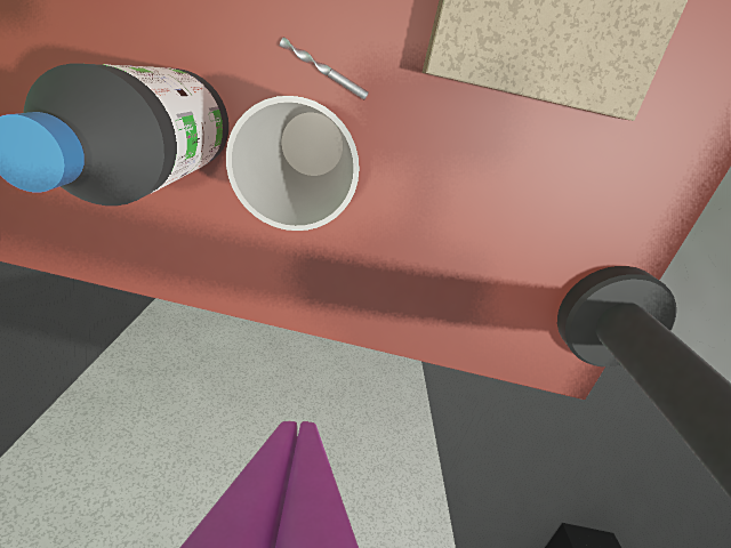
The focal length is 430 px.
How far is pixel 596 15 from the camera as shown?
258 millimetres

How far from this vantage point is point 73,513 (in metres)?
0.525

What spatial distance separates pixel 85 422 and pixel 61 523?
0.158m

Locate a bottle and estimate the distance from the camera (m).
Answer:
[112,131], 0.192 m

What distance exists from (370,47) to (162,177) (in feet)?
0.537

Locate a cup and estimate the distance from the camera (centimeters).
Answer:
[292,162], 31.8 centimeters

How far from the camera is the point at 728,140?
0.312 metres

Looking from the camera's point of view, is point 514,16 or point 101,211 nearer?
point 514,16

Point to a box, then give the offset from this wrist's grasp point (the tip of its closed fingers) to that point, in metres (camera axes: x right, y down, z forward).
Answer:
(555, 49), offset (0.134, -0.178, 0.162)

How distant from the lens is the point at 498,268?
356 millimetres

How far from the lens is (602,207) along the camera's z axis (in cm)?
33.4

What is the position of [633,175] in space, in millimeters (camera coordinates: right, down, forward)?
(202, -75, 323)

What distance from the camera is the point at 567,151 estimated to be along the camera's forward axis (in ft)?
1.038

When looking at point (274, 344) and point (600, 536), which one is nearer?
point (274, 344)

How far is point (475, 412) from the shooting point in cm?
147.9

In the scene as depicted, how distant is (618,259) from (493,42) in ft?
0.667

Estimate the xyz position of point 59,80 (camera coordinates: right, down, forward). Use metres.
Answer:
(-0.136, -0.086, 0.191)

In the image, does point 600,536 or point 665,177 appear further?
point 600,536

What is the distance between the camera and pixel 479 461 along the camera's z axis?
157.5cm

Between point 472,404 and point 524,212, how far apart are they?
125.5 centimetres
